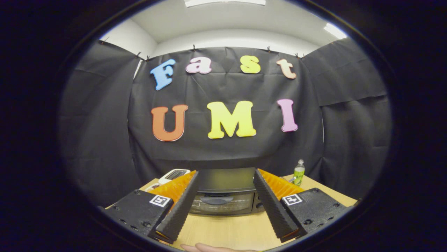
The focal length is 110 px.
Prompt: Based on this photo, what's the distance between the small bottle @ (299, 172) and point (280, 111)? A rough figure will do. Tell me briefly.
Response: Around 22 in.

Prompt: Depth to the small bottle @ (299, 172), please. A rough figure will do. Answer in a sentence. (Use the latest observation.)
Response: Its depth is about 18 in.

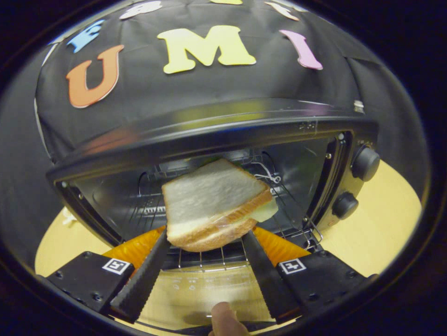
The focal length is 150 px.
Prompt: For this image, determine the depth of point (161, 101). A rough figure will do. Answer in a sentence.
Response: It's 17 in away.

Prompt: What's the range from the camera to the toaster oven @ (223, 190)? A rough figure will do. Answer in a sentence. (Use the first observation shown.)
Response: The camera is 13 in from the toaster oven @ (223, 190).

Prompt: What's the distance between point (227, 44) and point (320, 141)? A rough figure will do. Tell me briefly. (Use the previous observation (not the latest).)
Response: Straight line: 62 in.

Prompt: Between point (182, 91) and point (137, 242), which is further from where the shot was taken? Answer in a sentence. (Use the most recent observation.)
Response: I think point (182, 91).

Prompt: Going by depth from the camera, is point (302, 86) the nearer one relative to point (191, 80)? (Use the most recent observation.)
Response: nope

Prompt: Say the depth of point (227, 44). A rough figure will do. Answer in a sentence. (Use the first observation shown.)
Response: It's roughly 37 in from the lens.

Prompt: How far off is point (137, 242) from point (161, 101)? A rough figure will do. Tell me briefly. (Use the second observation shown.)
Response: 19 in or so.

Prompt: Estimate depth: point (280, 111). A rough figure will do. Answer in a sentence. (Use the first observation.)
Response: Point (280, 111) sits about 33 in away.

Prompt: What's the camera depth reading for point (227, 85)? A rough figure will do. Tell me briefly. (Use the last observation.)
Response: 18 in.

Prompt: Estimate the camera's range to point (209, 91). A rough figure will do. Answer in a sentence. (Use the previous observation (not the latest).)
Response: I'd say 33 in.

